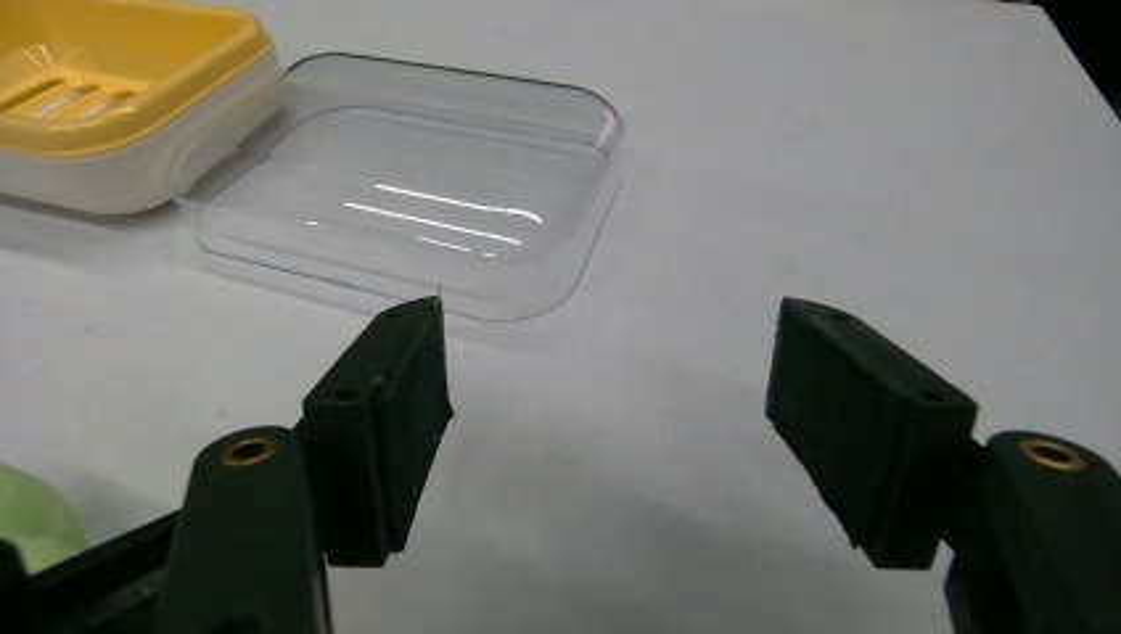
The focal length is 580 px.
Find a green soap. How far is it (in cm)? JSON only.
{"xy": [40, 524], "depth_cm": 10.1}
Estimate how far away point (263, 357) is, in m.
0.150
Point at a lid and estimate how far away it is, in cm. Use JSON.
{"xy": [421, 180], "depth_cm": 20.1}
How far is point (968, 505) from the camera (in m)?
0.065
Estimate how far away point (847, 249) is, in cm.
17.9
